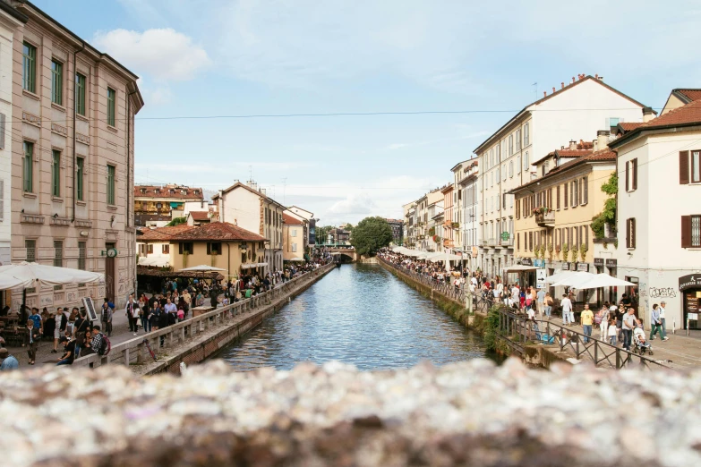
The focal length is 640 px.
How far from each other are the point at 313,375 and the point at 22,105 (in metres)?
21.5

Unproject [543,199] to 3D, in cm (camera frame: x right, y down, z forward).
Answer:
(1249, -223, 4109)

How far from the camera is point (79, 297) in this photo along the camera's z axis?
2545cm

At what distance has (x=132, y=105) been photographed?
35.3 metres

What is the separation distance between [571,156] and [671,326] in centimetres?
1805

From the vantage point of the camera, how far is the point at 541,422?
11.1 ft

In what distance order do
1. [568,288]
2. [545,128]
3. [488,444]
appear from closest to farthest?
[488,444], [568,288], [545,128]

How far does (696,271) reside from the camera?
23.3m

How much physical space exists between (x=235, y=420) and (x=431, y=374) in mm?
1334

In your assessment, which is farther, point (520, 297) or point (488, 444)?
point (520, 297)

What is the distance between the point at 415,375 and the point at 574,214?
108 ft

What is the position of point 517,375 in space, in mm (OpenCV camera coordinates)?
(1059, 903, 4047)

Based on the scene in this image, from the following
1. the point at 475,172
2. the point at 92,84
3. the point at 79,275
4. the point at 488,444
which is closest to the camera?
the point at 488,444

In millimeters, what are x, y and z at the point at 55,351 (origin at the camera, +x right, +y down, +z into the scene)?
(-8030, 3210, 17344)

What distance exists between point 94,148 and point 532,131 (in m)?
31.7

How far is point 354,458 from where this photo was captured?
3141 millimetres

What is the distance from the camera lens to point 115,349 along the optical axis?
14.8 metres

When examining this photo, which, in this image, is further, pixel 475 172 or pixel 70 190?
pixel 475 172

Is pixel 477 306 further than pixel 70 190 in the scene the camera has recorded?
Yes

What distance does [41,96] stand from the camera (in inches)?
902

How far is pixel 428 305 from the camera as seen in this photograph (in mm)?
45000

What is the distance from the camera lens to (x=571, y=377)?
13.5 feet

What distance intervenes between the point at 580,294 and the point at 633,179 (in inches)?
338
